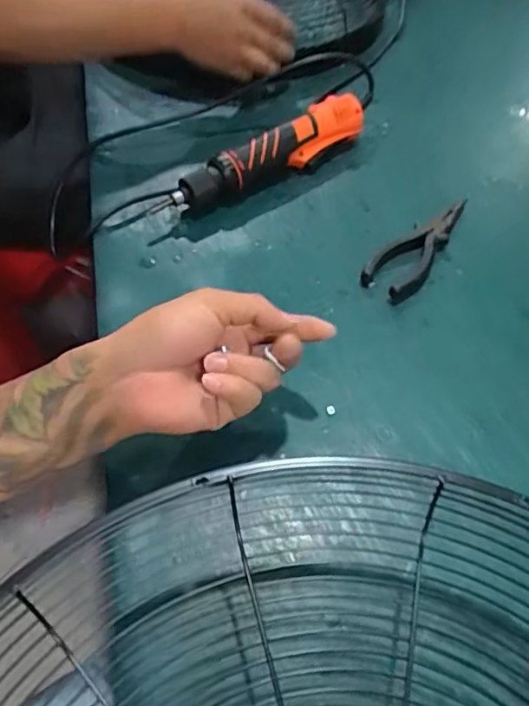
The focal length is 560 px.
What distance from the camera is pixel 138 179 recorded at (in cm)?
56.7

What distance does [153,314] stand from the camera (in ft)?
1.126

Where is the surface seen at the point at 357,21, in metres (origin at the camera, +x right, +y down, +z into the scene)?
(0.124, -0.441, 0.747)

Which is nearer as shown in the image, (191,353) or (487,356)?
(191,353)

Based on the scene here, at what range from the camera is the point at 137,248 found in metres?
0.526

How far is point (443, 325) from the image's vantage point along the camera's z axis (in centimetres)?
48.2

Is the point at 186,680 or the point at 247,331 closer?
the point at 186,680

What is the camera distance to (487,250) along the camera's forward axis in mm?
543

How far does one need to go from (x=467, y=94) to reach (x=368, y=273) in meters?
0.262

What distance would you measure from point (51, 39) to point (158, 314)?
0.467 m

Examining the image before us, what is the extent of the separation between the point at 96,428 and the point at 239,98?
0.464 m

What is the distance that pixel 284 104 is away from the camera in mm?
693

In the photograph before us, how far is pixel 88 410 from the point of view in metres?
0.328

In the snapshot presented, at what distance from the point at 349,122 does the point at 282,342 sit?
35.5cm

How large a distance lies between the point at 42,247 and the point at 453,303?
64.8 centimetres

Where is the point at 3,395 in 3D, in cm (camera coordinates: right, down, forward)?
(-15.2, 2.5, 32.9)

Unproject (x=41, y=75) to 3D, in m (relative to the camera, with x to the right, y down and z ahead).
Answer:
(-0.268, -0.333, 0.674)

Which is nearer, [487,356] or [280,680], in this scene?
[280,680]

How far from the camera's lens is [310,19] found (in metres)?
0.716

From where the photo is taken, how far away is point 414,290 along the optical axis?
49.5 cm

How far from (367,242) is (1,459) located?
0.366 m

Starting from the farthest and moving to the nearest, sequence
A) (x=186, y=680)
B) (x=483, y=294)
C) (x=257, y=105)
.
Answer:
(x=257, y=105), (x=483, y=294), (x=186, y=680)

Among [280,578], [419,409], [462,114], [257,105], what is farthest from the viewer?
[257,105]
